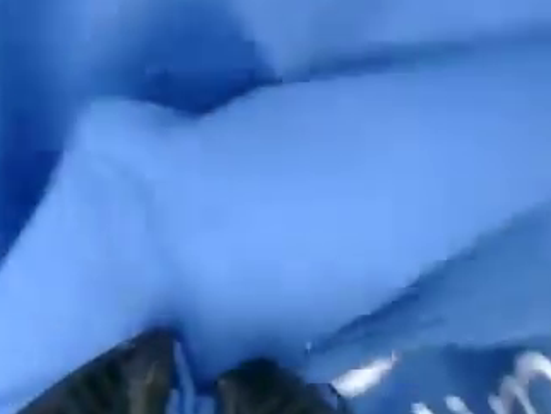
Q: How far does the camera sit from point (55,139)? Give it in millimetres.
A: The depth is 134 millimetres.
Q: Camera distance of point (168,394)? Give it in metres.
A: Maybe 0.121 metres.
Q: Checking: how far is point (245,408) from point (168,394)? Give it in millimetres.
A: About 15 millimetres apart.
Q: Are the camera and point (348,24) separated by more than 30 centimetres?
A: No
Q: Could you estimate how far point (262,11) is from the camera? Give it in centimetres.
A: Approximately 12.9 centimetres.
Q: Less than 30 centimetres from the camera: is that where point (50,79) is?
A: Yes
